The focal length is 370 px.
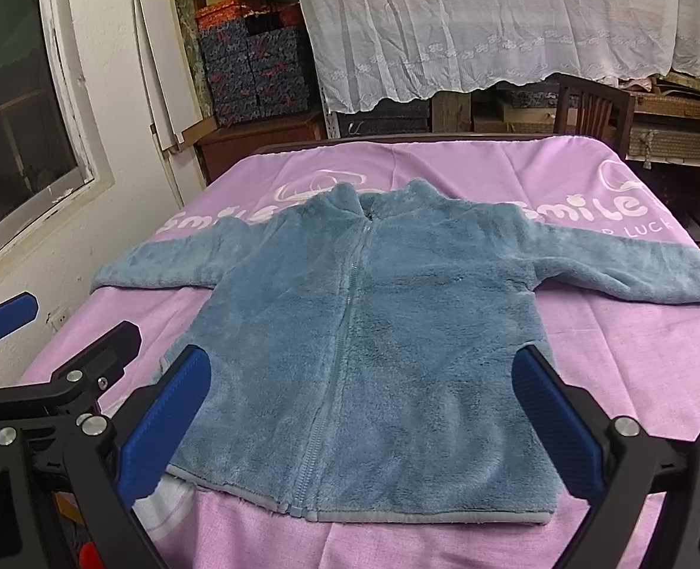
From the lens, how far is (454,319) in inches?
12.37

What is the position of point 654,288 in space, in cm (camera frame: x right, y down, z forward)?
(32.2, 1.3, 28.9)

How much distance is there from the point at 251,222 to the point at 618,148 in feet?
3.225

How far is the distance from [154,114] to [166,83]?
146 millimetres

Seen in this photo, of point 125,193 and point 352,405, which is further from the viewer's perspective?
point 125,193

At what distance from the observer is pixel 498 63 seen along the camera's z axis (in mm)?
1045

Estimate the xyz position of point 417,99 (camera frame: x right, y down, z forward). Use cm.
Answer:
(26.7, -72.5, 129.3)

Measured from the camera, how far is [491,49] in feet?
3.340

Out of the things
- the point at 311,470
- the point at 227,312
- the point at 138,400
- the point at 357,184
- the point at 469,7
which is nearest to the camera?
the point at 138,400

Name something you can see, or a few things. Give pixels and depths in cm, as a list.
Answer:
- pink bedspread (631, 363): 24.8 cm
- blue fleece jacket (364, 328): 32.9 cm

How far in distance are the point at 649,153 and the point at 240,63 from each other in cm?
181.7

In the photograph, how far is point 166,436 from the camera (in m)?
0.084

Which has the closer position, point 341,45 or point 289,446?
point 289,446

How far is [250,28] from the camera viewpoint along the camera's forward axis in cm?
132.9

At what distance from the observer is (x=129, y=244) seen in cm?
130.0

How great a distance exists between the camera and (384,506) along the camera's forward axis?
19.8cm

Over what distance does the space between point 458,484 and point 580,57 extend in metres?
1.409

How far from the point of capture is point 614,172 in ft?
1.699
